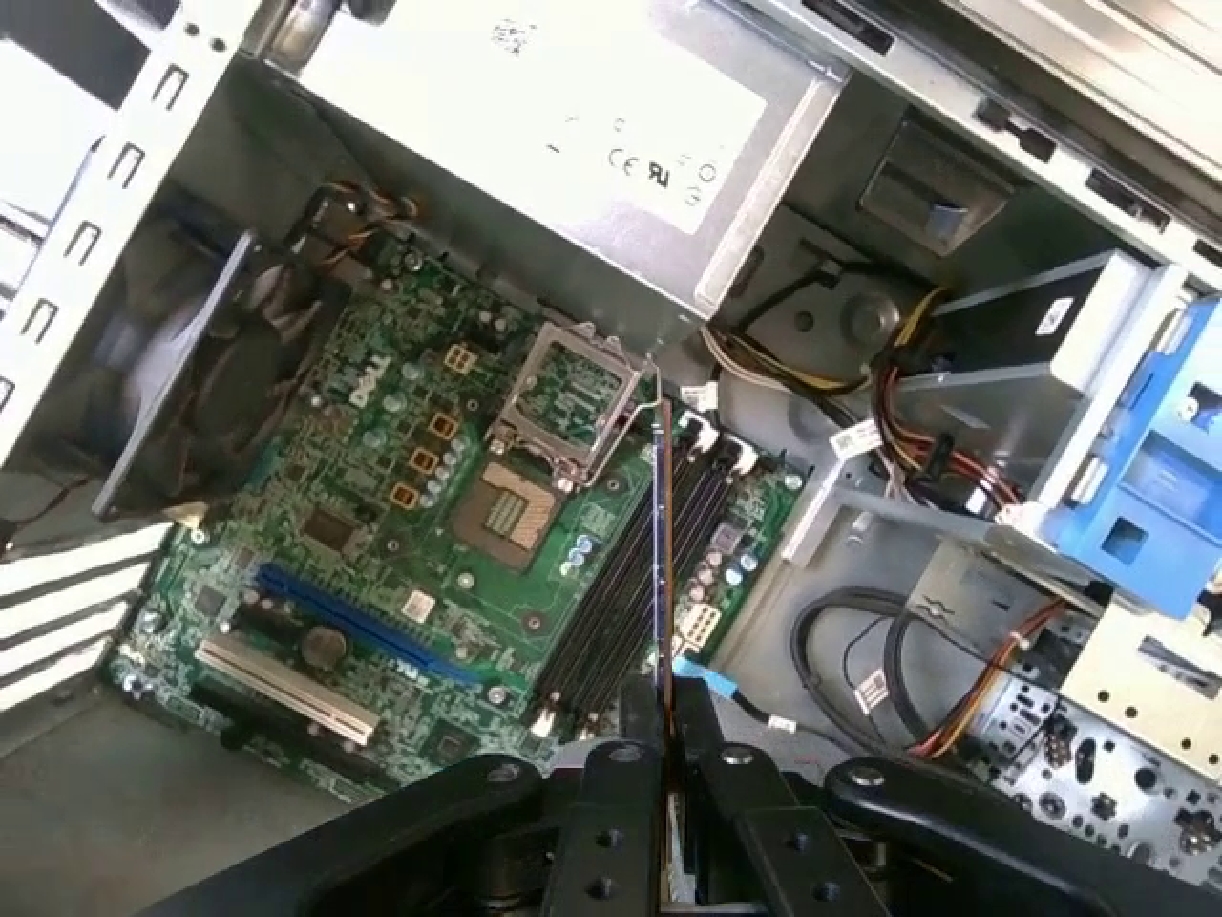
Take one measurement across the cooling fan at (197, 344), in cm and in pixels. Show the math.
Actual size ~ 8.6 cm
Edge pixels: (101, 516), (257, 240)
Apparent size = sqrt((257 - 101)**2 + (516 - 240)**2) = 317 px
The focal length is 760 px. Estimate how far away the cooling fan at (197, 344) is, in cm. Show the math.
Distance = focal length * actual size / apparent size = 760 * 8.6 / 317 = 20.6 cm
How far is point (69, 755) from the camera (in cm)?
30.0
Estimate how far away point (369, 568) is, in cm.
34.9
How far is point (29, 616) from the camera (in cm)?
26.7
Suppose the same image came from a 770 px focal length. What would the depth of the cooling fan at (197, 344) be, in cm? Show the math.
Distance = focal length * actual size / apparent size = 770 * 8.6 / 317 = 20.9 cm
